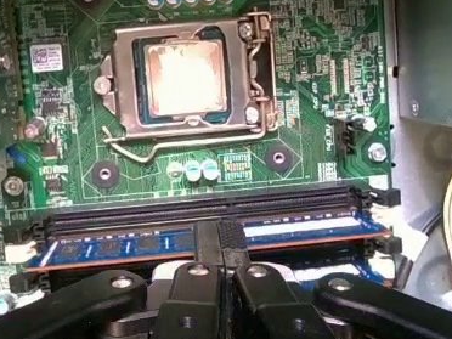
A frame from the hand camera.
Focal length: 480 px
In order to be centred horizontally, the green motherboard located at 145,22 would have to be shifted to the right.
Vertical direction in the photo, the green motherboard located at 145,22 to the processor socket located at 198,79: down.
